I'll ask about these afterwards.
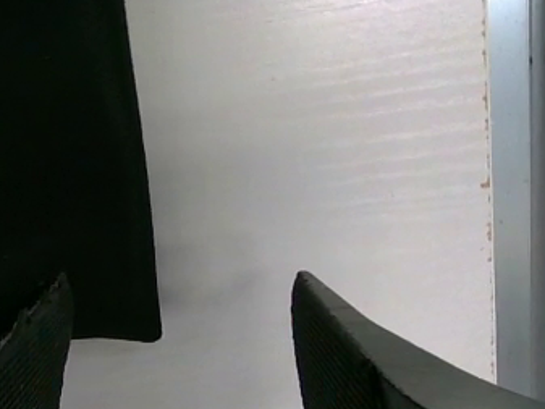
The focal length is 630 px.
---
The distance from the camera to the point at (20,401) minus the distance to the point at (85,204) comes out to -2 inches.
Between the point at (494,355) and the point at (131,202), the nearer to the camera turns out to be the point at (131,202).
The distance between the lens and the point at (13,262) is 6 inches.
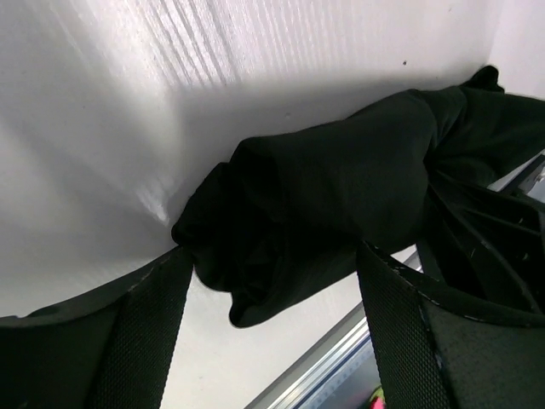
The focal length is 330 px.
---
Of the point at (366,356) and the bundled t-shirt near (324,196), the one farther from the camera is the point at (366,356).
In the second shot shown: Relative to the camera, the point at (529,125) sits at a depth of 8 inches.
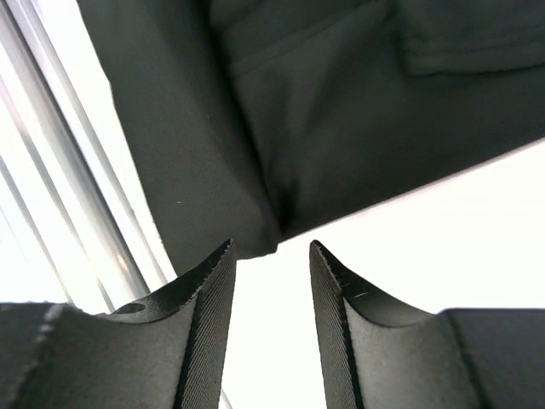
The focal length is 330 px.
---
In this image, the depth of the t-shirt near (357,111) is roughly 7 inches.
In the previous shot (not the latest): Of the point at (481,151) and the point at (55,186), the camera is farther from the point at (481,151).
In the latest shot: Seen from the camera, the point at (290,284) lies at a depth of 8 inches.
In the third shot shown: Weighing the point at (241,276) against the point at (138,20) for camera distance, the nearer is the point at (138,20).
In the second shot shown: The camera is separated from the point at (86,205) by 4 inches.
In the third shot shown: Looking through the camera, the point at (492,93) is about 7 inches away.
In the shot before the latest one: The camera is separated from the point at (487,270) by 7 inches.
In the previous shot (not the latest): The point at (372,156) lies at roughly 6 inches from the camera.
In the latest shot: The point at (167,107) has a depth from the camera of 8 inches.
